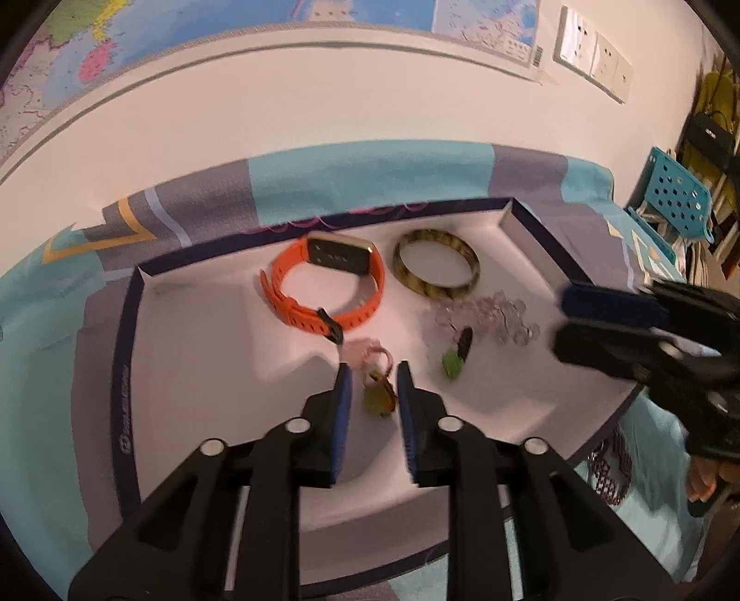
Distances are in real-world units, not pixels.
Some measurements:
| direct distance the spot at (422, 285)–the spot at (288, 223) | 92 millimeters |
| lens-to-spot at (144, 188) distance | 172 millimeters |
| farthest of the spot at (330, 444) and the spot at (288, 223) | the spot at (288, 223) |
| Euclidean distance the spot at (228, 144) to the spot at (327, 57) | 106 millimeters |
